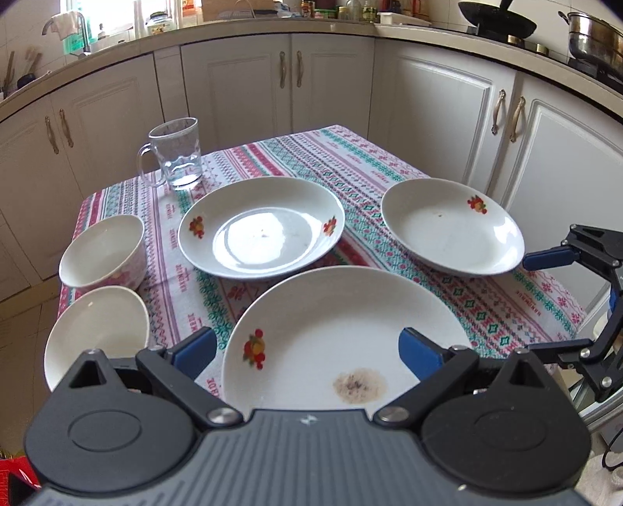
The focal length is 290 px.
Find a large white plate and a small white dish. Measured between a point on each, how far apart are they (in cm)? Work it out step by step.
Large white plate: pixel (258, 227), depth: about 33.7 cm
Small white dish: pixel (451, 225), depth: about 33.1 cm
Difference in the image plane: about 23.8 cm
Depth difference = 33.7 - 33.1 = 0.6 cm
Straight-line distance = sqrt(difference in the image plane^2 + depth difference^2) = sqrt(23.8^2 + 0.6^2) = 23.8 cm
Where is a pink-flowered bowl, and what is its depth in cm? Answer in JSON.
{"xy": [109, 253], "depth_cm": 27.8}
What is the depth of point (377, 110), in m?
1.085
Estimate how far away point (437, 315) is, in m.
0.215
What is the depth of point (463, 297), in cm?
25.8
